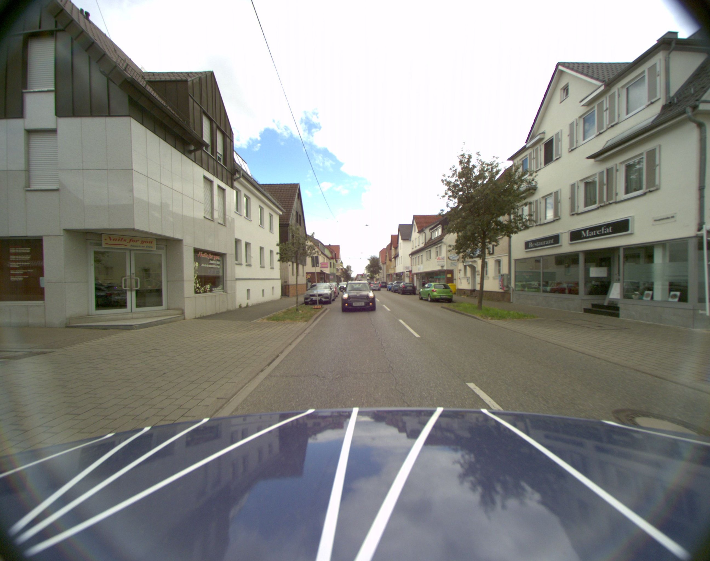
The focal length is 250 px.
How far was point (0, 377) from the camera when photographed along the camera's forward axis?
4.22 m

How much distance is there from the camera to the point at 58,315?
7.13m

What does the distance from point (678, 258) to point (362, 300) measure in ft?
52.1

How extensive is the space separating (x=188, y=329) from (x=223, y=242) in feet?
16.9

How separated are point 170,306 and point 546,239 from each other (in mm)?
16930

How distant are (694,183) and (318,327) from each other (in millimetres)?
11948

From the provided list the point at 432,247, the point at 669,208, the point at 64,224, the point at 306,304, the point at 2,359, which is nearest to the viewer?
the point at 2,359

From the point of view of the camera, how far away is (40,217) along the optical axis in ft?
23.2

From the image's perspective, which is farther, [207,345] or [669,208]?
[669,208]

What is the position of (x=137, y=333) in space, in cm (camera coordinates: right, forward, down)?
(-638, 726, 146)

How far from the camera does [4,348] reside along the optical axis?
19.1 feet

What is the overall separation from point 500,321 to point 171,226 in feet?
41.0

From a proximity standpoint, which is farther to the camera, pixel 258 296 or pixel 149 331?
pixel 258 296

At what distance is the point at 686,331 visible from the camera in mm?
7096

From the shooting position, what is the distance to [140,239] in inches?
324

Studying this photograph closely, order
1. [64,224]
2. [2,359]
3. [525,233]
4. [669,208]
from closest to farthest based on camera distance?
[2,359] < [64,224] < [669,208] < [525,233]

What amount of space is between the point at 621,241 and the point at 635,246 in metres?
0.54

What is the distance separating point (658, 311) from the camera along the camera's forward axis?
7.74m

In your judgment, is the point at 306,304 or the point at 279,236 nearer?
the point at 306,304

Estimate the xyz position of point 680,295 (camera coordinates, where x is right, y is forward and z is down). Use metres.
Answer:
(10.08, 7.76, 0.37)

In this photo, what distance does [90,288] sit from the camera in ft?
25.7

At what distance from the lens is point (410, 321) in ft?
33.4

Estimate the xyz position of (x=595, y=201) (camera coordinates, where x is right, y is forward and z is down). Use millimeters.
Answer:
(9791, 10220, -3355)
